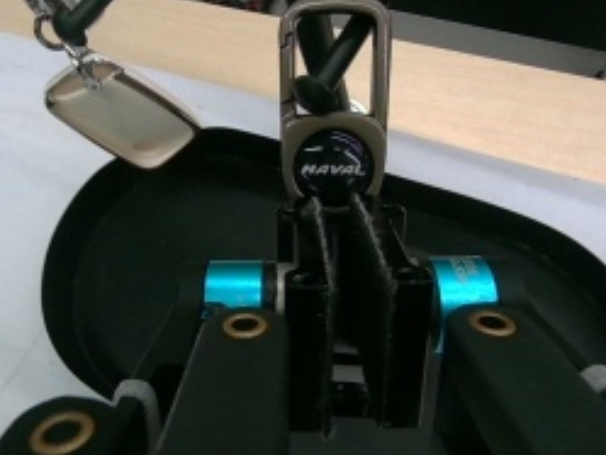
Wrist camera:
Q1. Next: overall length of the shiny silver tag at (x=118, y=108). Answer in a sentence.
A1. The longest visible dimension of the shiny silver tag at (x=118, y=108) is 6.4 centimetres.

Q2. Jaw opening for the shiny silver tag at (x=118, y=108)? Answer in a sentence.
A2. Edge to edge, the shiny silver tag at (x=118, y=108) spans 3.7 centimetres.

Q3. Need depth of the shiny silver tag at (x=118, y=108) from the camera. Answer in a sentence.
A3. Relative to the camera, the shiny silver tag at (x=118, y=108) sits at a depth of 23.5 centimetres.

